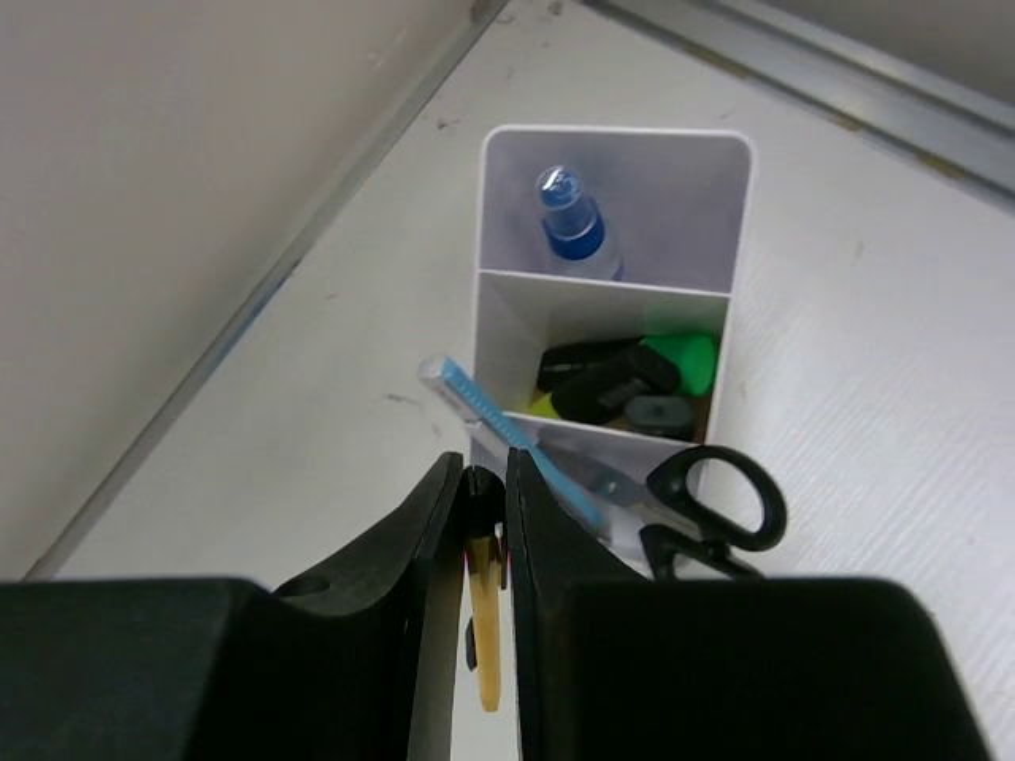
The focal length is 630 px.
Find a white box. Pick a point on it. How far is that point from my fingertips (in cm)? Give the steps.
Where the fingertips would meet: at (488, 466), depth ≈ 14.9 cm
White box: at (671, 189), depth ≈ 23.0 cm
Ahead = object depth - fingertip depth = 23.0 - 14.9 = 8.1 cm
Right of the fingertips ≈ 6.4 cm
Down from the fingertips ≈ -9.1 cm
Straight-line distance = √(ahead² + right² + down²) = √(8.1² + 6.4² + (-9.1)²) = 13.8 cm
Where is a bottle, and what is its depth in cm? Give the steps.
Location: (579, 238)
Edge pixels: (546, 233), (601, 219)
Span in the image = √((601 - 546)² + (233 - 219)²) = 57 px
True span ≈ 2.2 cm
Distance = focal length × true span / span in the image = 630 × 2.2 / 57 = 24.3 cm
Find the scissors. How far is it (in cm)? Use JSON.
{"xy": [685, 527], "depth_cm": 22.9}
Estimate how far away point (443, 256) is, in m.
0.380
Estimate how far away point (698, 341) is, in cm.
24.2
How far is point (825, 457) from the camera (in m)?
0.296
